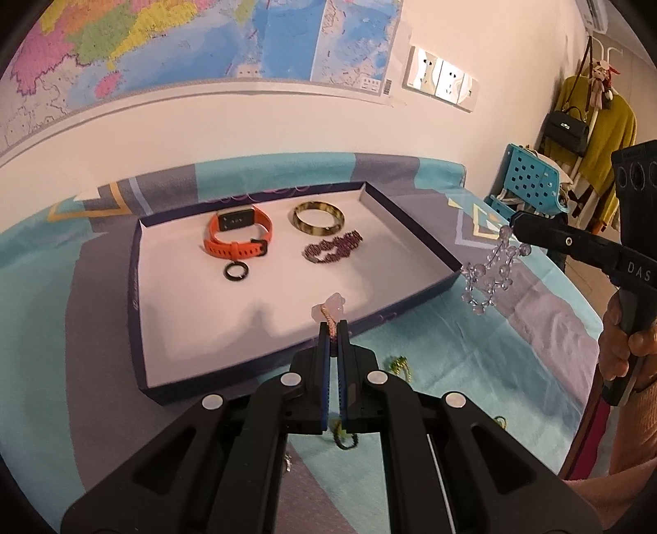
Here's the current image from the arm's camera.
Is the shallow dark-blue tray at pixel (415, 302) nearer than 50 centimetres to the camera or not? Yes
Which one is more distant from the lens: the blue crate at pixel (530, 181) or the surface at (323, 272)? The blue crate at pixel (530, 181)
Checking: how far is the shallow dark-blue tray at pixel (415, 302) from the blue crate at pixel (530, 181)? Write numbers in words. Eighty centimetres
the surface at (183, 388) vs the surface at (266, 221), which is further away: The surface at (266, 221)
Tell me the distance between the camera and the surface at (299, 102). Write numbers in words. Thirty centimetres
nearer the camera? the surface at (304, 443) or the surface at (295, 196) The surface at (304, 443)
